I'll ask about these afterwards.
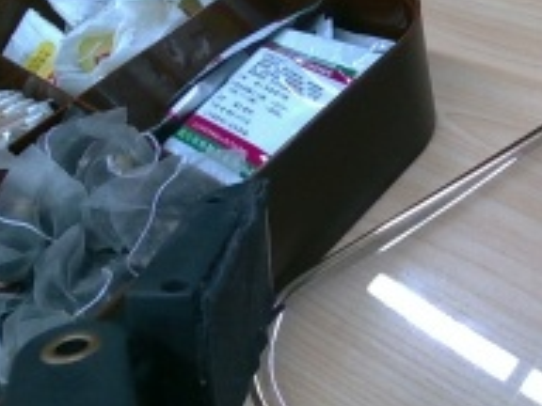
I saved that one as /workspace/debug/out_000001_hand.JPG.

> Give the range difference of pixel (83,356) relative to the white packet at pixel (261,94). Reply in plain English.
Just about -19.2 centimeters.
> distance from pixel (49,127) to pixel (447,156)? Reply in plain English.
About 18.0 centimeters.
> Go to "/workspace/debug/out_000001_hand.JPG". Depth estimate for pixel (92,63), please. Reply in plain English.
33.0 centimeters from the camera.
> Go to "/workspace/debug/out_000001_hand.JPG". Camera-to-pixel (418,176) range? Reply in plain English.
Approximately 27.3 centimeters.
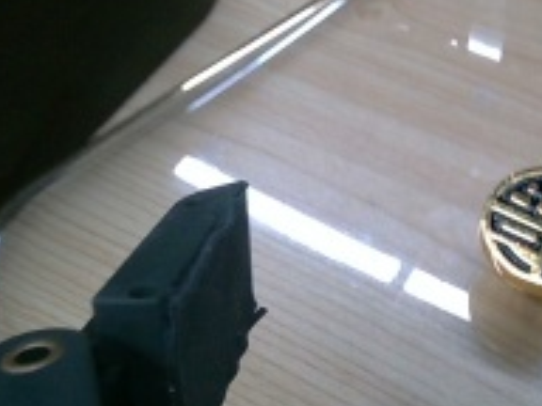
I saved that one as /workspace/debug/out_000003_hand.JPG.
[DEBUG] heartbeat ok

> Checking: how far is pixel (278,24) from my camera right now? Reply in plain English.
I'd say 22.7 centimeters.
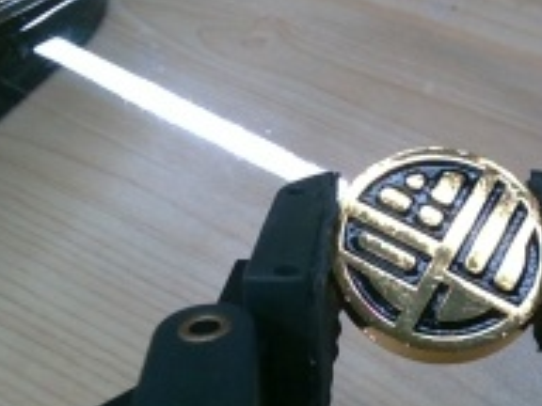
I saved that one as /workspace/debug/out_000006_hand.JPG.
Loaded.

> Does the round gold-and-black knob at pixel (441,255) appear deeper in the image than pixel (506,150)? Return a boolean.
false
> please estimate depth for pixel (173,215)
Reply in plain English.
The depth is 19.4 centimeters.
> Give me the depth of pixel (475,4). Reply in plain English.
Depth: 22.7 centimeters.
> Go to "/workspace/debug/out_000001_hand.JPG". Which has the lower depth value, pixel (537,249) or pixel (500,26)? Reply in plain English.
Pixel (537,249), it seems.
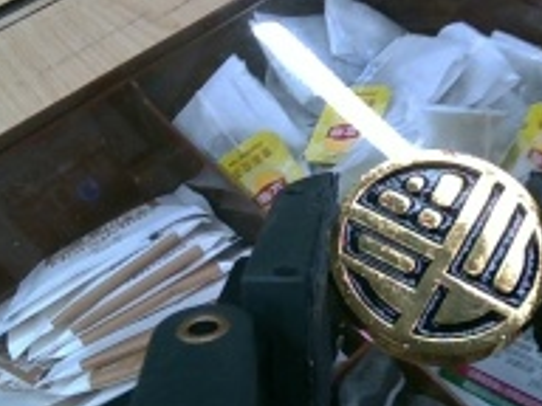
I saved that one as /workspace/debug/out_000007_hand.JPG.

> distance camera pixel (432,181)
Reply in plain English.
I'd say 8.8 centimeters.
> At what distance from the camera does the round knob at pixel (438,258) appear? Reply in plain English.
I'd estimate 8.2 centimeters.
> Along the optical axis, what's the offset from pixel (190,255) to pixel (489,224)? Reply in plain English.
About -11.5 centimeters.
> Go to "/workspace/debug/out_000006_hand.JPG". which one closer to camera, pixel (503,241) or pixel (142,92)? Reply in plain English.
Pixel (503,241).
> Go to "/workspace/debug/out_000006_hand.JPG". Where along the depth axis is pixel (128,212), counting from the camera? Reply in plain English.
The camera is 19.7 centimeters from pixel (128,212).
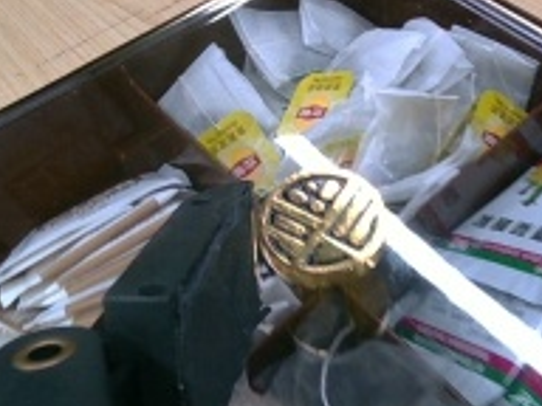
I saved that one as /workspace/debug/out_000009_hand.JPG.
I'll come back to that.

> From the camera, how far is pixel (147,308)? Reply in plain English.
Somewhere near 7.1 centimeters.
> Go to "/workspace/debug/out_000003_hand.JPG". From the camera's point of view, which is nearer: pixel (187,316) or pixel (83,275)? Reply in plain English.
Pixel (187,316) is nearer the lens.
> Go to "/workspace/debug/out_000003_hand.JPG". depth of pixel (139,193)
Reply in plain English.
I'd estimate 20.3 centimeters.
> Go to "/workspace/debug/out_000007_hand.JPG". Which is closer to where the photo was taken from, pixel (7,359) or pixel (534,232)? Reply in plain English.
pixel (534,232)
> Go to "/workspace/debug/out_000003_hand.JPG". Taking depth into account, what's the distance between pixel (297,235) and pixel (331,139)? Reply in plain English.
Straight line: 3.6 centimeters.
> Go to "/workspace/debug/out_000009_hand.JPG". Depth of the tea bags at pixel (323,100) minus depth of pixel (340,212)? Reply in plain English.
My estimate is 7.3 centimeters.
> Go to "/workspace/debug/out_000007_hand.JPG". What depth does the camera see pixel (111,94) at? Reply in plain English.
Its depth is about 21.9 centimeters.
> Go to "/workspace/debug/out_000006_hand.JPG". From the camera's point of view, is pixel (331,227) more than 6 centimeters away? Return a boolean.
true
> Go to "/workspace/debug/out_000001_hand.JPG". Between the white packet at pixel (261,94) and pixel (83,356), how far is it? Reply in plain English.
Straight line: 20.3 centimeters.
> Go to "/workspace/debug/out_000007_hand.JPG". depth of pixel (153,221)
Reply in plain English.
About 21.2 centimeters from the camera.
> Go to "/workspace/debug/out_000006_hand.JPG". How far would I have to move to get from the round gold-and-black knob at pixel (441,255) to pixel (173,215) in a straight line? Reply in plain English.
About 12.4 centimeters.
